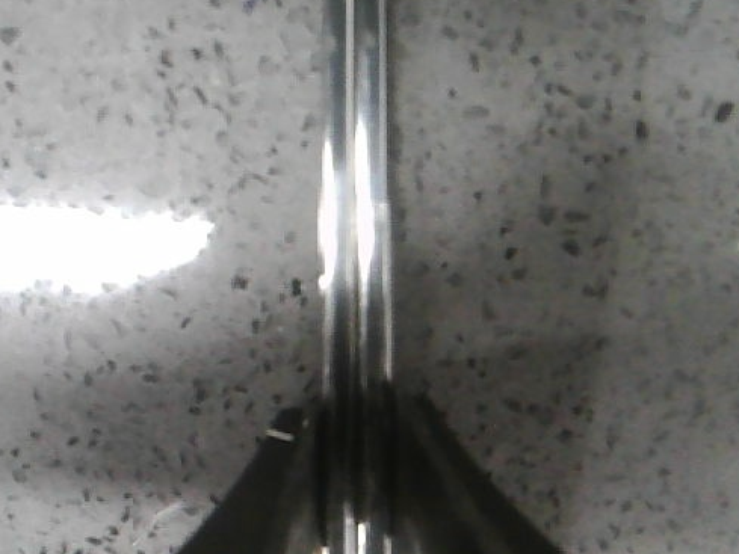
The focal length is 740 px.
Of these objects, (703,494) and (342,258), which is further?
(703,494)

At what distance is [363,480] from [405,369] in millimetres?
20

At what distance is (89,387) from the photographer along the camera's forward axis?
0.118 meters

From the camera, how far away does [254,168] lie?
0.112 metres

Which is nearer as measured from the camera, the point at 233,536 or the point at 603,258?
the point at 233,536

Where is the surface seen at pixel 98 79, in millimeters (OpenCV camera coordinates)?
(-39, -29, 107)

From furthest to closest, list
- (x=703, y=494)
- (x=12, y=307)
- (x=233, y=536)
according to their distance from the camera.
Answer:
(x=703, y=494), (x=12, y=307), (x=233, y=536)

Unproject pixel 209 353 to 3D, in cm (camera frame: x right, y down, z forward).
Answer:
(-2.6, 1.2, 11.9)

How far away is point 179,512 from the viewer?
12.6 cm

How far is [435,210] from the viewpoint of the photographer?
0.117 metres

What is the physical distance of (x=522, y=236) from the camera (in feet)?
0.394

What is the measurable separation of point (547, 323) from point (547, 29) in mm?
47

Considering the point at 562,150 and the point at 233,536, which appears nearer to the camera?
the point at 233,536

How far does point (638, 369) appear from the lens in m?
0.128

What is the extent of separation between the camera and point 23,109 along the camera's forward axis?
4.19 inches

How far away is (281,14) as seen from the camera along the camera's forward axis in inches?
4.22

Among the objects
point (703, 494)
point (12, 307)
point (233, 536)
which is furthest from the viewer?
point (703, 494)

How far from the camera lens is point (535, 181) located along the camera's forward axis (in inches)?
4.64

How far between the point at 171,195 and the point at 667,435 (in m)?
0.093

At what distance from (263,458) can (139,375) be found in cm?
3.4

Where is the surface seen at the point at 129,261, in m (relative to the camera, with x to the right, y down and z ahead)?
(-0.037, -0.002, 0.114)
